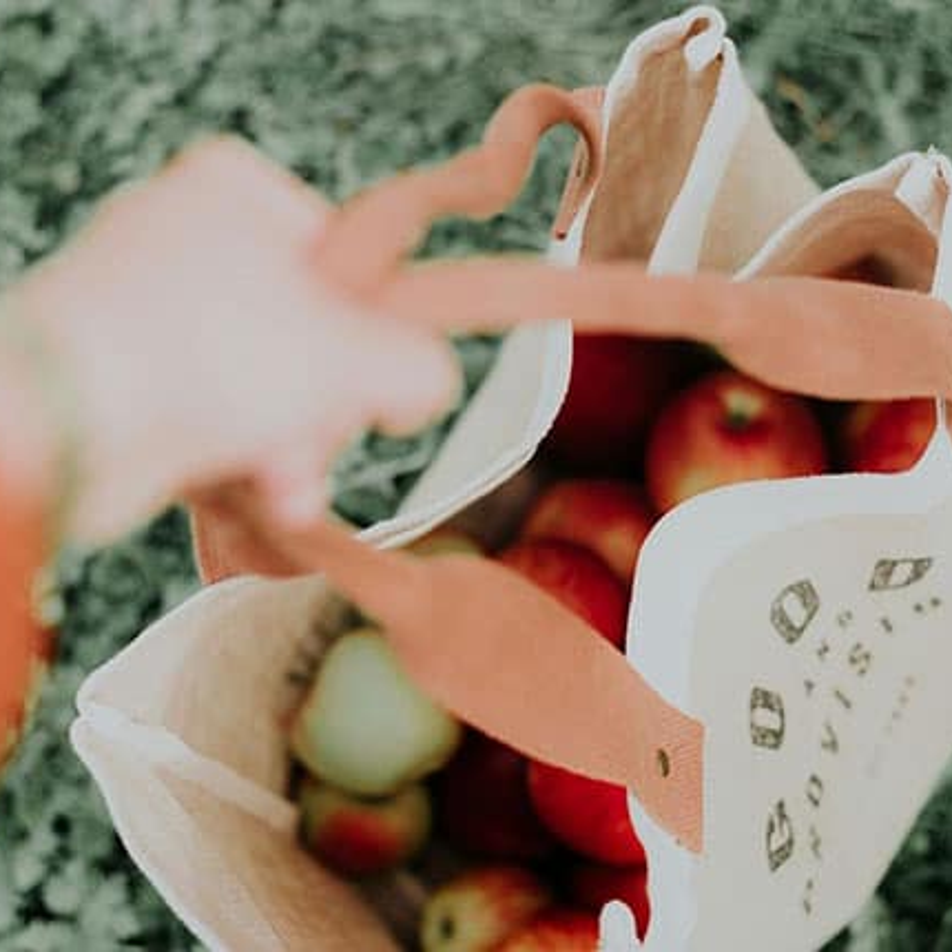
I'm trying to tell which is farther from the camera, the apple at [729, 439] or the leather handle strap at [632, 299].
apple
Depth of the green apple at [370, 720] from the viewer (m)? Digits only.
1.096
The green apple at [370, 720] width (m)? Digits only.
0.064
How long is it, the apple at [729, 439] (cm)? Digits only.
7.4
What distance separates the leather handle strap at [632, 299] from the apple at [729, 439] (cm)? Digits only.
34.1
